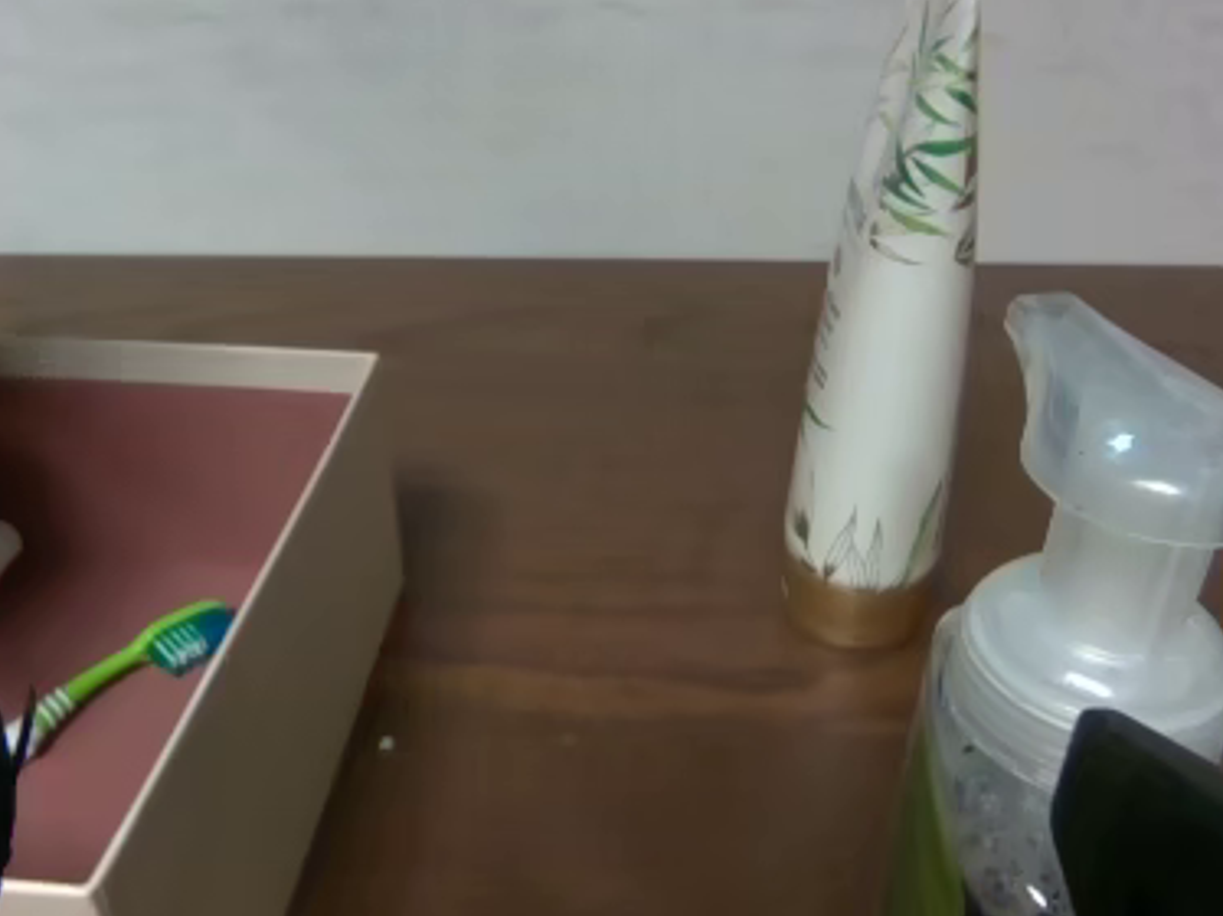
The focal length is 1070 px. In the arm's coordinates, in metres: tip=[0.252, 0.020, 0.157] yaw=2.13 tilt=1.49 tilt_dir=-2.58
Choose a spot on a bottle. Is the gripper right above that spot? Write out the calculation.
Bottle: at (1080, 633)
Going straight down, the gripper lands: below the image
Error right in the image ≈ 0.081 m
Error up in the image ≈ 0.058 m
Image right, in the arm's axes = (cos(yaw), sin(yaw)) = (cos(2.13), sin(2.13)) = (-0.531, 0.848)
Image up, in the arm's axes = (-sin(yaw), cos(yaw)) = (-0.848, -0.531)
Move = error right × image right + error up × image up = 0.081 × (-0.531, 0.848) + 0.058 × (-0.848, -0.531) = (-0.092, 0.038) m
New position = tip + move = (0.252, 0.020) + (-0.092, 0.038) = (0.160, 0.058) m
Distance to move = √((-0.092)² + 0.038²) = 0.100 m
Lined up (within 0.02 m)? 0.100 ≥ 0.02, so no
